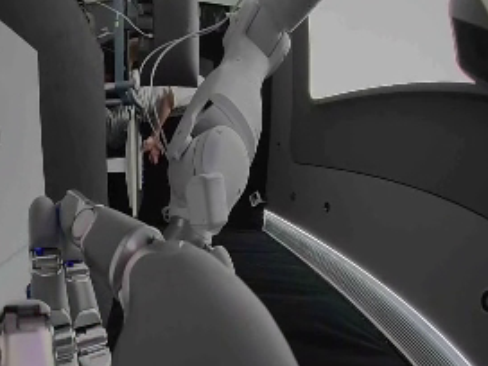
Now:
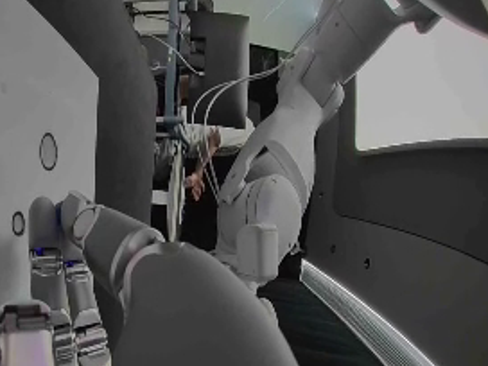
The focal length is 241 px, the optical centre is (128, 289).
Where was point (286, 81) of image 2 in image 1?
[231, 34]
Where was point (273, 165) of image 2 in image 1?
[219, 117]
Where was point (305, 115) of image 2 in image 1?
[251, 66]
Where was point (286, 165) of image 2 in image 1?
[231, 116]
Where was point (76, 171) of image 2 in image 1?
[20, 147]
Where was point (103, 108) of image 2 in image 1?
[45, 81]
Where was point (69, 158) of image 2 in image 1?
[12, 136]
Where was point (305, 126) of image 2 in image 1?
[251, 76]
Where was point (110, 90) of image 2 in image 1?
[50, 62]
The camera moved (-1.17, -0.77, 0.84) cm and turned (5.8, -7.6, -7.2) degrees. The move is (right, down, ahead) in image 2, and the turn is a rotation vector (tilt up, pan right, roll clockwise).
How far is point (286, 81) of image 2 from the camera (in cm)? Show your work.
Match in image 1: (231, 34)
Lens distortion: too large to triangulate
Estimated depth: about 31.7 cm
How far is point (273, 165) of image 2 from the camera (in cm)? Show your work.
Match in image 1: (219, 117)
Lens distortion: too large to triangulate
Estimated depth: about 26.0 cm
